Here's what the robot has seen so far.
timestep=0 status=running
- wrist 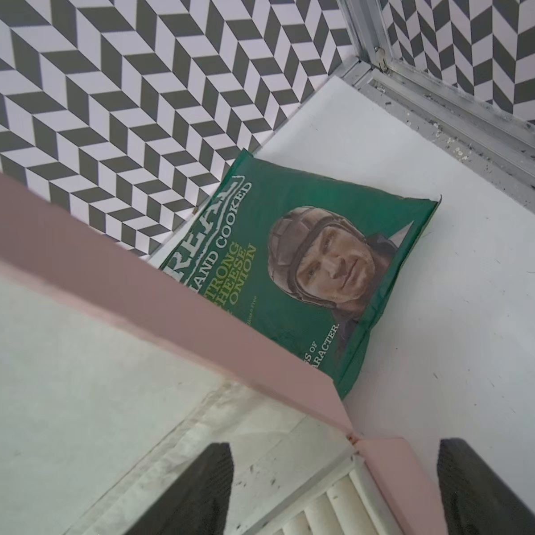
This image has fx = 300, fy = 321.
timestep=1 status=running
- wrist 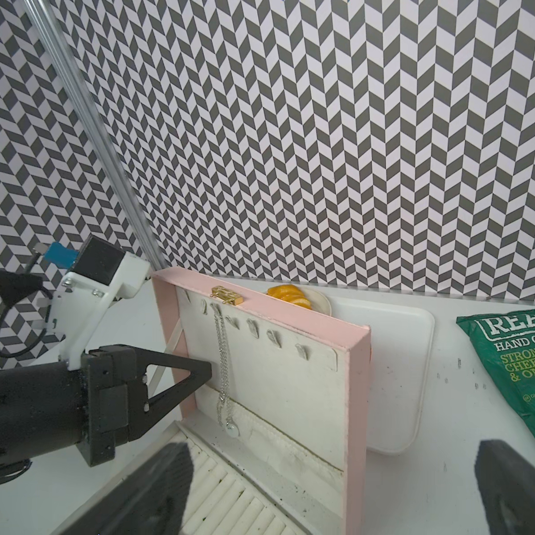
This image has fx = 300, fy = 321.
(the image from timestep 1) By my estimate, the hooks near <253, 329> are 24 centimeters from the camera.
